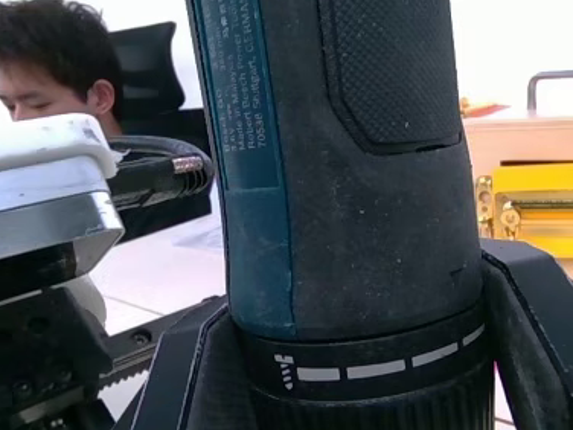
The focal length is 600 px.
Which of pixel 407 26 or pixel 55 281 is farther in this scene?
pixel 55 281

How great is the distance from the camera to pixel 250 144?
0.249 ft

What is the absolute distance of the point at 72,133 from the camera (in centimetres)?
12.1

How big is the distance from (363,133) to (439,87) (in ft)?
0.040

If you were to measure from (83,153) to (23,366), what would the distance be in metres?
0.055

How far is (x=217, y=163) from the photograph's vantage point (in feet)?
0.273

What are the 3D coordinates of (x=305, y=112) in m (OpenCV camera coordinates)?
(0.002, -0.012, 0.072)

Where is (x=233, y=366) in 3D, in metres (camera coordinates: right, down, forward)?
(-0.007, 0.021, 0.081)

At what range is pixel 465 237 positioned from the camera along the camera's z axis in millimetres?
80

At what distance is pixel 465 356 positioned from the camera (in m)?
0.079

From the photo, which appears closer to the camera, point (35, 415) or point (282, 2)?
point (282, 2)

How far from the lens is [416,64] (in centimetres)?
7.4

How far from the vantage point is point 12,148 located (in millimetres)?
112

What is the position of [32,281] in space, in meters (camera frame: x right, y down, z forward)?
(-0.054, 0.014, 0.127)

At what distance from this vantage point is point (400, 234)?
0.246 feet

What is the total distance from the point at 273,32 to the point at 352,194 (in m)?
0.021

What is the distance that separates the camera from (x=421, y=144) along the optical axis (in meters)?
0.075

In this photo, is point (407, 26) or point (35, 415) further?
point (35, 415)

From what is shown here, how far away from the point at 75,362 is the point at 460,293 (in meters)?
0.101
